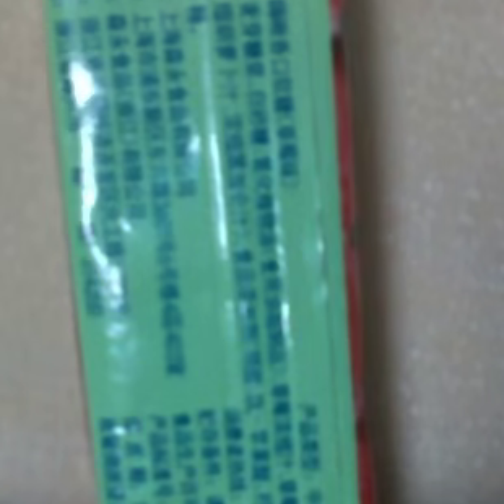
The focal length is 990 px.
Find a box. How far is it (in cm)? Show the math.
Position in the image: (215, 356)
Endpoints: (79, 347), (360, 327)
Size in the image = sqrt((360 - 79)**2 + (347 - 327)**2) = 282 px
Real size ~ 3.0 cm
Distance from the camera = focal length * real size / size in the image = 990 * 3.0 / 282 = 10.5 cm
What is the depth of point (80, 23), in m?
0.10
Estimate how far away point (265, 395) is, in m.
0.11
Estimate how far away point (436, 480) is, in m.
0.12
